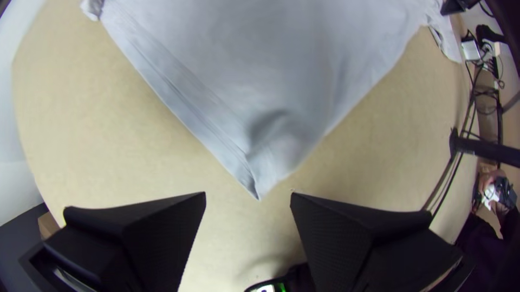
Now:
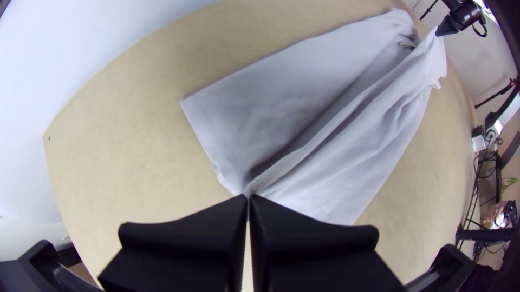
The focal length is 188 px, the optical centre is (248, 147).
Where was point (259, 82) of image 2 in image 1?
out of view
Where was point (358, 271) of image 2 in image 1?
on the gripper
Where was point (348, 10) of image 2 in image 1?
out of view
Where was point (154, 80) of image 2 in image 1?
out of view
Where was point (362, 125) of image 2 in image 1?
out of view
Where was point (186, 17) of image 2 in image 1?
out of view
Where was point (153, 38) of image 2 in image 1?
out of view
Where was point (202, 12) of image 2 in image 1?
out of view
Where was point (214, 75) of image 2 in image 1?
out of view
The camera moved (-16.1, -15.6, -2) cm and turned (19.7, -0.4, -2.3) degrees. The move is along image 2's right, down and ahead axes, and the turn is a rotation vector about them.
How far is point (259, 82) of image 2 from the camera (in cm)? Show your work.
In image 1: out of view, so can't triangulate
Depth ≈ 21.7 cm
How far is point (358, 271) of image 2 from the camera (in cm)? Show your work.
In image 1: it moves with the camera, so can't triangulate
Depth ≈ 3.5 cm
